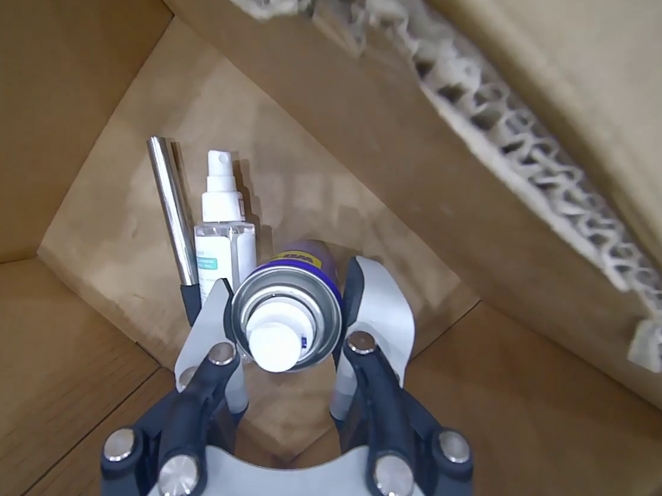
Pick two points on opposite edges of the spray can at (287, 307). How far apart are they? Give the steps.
Actual span ≈ 4.0 cm
Edge pixels: (232, 318), (341, 297)
Span in the image = √((341 − 232)² + (318 − 297)²) = 111 px
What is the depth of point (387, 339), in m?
0.09
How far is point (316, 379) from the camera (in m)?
0.24
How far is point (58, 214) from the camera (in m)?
0.23
